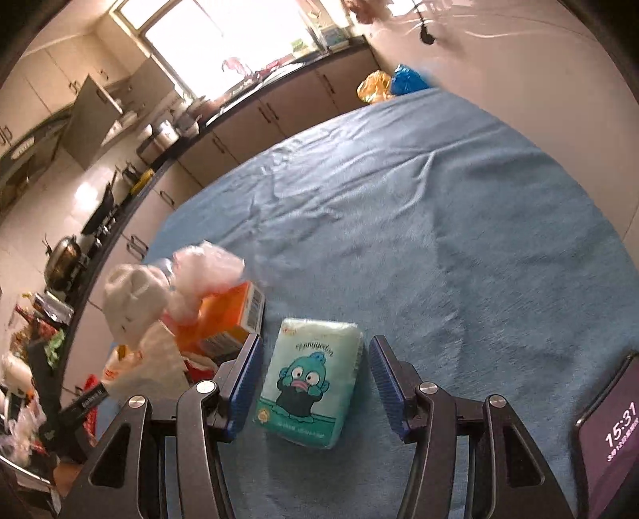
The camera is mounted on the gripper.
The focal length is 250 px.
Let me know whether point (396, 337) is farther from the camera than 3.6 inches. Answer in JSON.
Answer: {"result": true}
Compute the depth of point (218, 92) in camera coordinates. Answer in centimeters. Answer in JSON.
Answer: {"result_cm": 148}
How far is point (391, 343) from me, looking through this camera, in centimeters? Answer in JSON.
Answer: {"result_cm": 14}
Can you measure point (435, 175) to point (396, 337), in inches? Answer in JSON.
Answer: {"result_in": 6}
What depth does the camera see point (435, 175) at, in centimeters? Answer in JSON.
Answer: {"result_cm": 20}
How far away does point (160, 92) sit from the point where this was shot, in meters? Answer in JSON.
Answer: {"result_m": 1.31}
